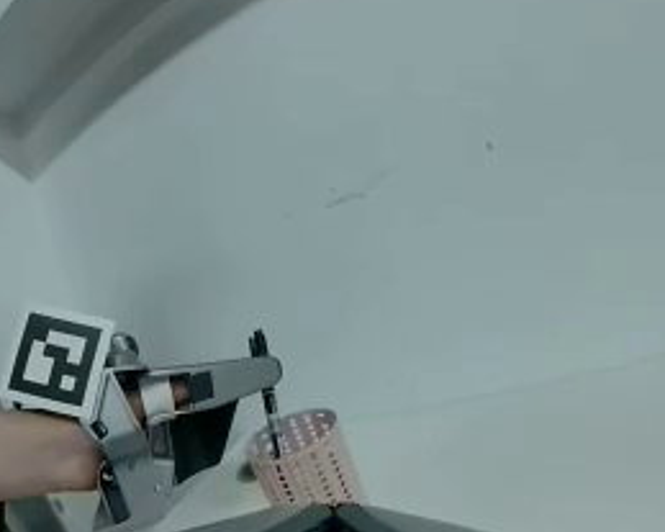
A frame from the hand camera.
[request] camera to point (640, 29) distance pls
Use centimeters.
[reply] About 32.8 centimeters
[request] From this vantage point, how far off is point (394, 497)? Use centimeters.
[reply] About 33.0 centimeters
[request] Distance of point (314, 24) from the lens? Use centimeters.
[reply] About 44.8 centimeters
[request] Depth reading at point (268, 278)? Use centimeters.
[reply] About 51.7 centimeters
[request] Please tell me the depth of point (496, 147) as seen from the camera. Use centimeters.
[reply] About 40.3 centimeters
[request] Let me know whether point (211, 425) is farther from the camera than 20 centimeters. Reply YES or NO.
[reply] YES
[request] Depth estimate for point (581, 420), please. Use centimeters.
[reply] About 32.7 centimeters
